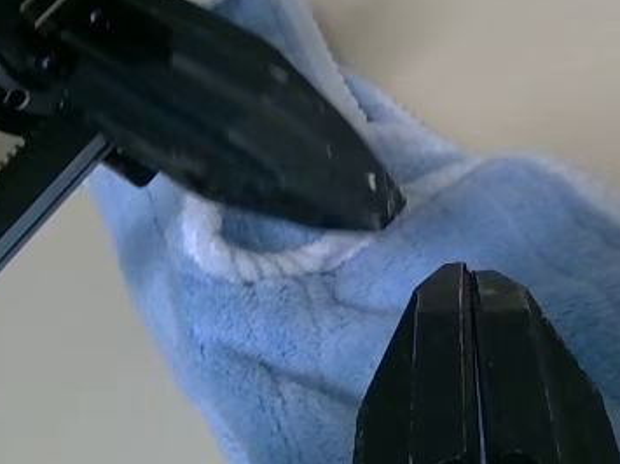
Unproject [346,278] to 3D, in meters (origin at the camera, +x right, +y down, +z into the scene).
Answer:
(0.010, 0.012, 0.179)

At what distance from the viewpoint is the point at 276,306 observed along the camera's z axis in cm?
18.0

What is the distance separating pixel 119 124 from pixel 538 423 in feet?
0.381

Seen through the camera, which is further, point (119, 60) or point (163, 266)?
point (163, 266)

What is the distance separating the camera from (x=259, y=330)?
179mm

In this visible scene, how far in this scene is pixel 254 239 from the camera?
0.688 feet

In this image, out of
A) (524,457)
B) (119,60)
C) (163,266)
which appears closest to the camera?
(524,457)

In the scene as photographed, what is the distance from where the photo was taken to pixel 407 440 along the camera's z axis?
0.275 ft

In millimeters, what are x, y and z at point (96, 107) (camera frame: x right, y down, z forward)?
(-47, -28, 160)

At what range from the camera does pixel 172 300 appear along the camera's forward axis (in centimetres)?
21.2

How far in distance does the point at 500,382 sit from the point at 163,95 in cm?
10.2

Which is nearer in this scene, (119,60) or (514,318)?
(514,318)

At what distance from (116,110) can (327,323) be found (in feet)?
0.231

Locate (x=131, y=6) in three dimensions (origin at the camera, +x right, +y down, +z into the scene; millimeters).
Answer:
(-40, -51, 162)

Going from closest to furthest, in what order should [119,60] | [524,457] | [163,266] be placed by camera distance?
[524,457], [119,60], [163,266]

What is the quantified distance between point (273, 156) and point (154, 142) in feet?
0.092

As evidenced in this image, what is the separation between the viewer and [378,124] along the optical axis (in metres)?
0.236

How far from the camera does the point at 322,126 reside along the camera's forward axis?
0.155 meters

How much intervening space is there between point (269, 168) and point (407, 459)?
0.086 metres

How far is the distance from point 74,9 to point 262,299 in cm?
8.2

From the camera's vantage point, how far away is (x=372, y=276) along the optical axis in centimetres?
17.6

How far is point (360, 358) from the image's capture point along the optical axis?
0.545ft

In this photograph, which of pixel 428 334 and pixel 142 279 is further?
pixel 142 279
